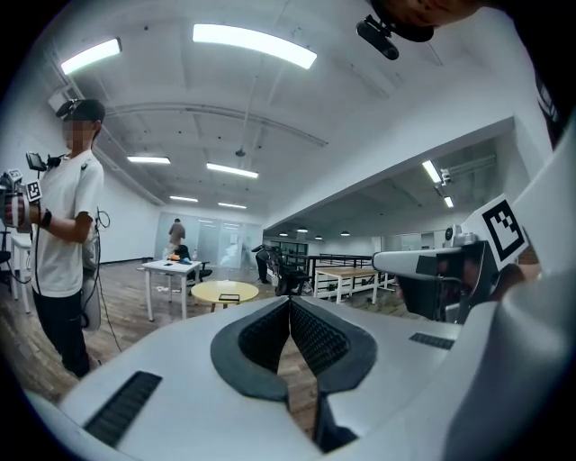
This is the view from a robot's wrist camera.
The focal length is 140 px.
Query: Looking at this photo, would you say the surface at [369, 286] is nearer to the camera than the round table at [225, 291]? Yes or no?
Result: no
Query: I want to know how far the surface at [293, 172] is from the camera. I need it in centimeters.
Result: Roughly 429.9 cm.
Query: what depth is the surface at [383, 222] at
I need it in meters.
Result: The camera is 6.445 m from the surface at [383, 222].
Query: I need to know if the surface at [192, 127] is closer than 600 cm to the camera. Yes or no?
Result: yes
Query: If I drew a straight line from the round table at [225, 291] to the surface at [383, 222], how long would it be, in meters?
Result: The distance is about 7.835 m.
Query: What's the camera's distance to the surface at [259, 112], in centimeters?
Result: Roughly 203.9 cm.
